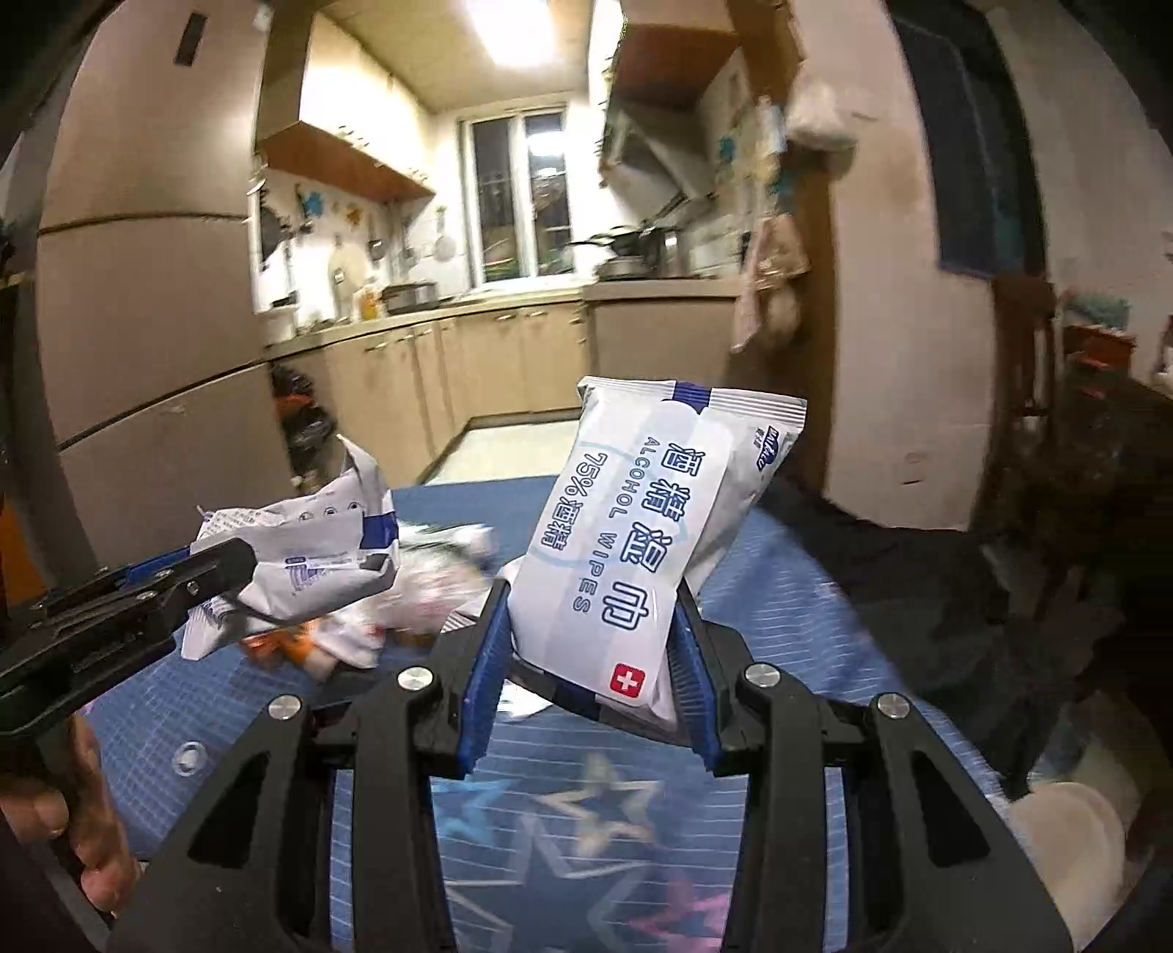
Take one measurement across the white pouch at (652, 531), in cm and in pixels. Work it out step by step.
True span ≈ 4.7 cm
Endpoints: (553, 491), (720, 558)
Span in the image = √((720 - 553)² + (558 - 491)²) = 180 px
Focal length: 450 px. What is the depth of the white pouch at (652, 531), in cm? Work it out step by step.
Depth = focal length × true span / span in the image = 450 × 4.7 / 180 = 11.8 cm
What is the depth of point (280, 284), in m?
1.479
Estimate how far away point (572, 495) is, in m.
0.119
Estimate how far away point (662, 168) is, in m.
1.543
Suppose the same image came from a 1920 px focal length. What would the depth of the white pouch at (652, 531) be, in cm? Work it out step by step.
Depth = focal length × true span / span in the image = 1920 × 4.7 / 180 = 50.1 cm
